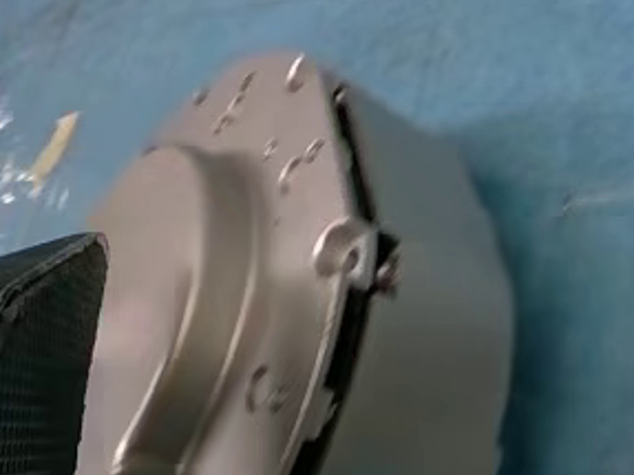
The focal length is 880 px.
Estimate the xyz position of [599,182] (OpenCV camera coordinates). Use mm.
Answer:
(43, -9, 134)

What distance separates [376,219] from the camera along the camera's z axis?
0.336ft

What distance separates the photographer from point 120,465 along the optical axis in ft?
0.374

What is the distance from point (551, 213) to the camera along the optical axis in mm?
138

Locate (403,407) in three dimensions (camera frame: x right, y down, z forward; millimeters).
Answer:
(11, 21, 108)

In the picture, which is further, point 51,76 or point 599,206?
point 51,76

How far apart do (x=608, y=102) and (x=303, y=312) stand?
0.066 m

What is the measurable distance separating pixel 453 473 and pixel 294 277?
1.32 inches

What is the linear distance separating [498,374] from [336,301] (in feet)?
0.103

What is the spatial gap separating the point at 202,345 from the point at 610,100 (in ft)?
0.246

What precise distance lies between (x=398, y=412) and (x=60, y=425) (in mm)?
41

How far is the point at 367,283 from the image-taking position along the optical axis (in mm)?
100

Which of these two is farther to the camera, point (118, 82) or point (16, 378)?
point (118, 82)

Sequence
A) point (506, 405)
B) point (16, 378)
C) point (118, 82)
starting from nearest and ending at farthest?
point (16, 378)
point (506, 405)
point (118, 82)

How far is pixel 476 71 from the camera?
16.4 cm

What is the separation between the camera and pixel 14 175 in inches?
13.92

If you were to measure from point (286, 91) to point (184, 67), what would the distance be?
0.149m

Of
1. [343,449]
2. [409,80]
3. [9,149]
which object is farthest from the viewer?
[9,149]

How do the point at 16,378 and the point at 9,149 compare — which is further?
the point at 9,149

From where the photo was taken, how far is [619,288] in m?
0.124

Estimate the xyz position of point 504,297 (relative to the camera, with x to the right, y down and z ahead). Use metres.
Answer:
(0.026, 0.008, 0.120)

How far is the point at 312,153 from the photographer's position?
0.110m

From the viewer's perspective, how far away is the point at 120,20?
0.335 meters
